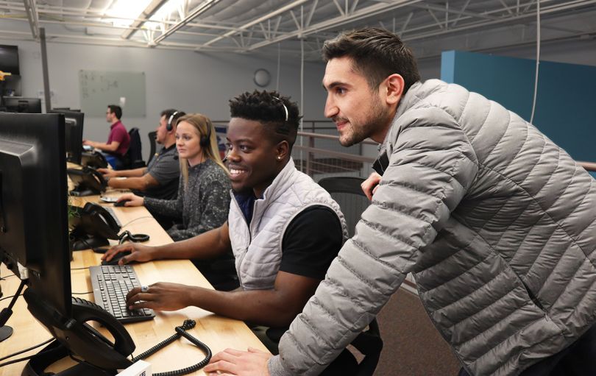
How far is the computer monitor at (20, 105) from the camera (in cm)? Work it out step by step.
Endpoints: (2, 103), (41, 105)
True size ≈ 33.4 cm
Apparent size = √((41 − 2)² + (105 − 103)²) = 39 px
Focal length ≈ 470 px
Distance = focal length × true size / apparent size = 470 × 33.4 / 39 = 402.5 cm
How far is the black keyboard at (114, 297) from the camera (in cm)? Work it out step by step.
Endpoints: (89, 268), (154, 316)
True size ≈ 24.9 cm
Apparent size = √((154 − 89)² + (316 − 268)²) = 81 px
Distance = focal length × true size / apparent size = 470 × 24.9 / 81 = 144.5 cm
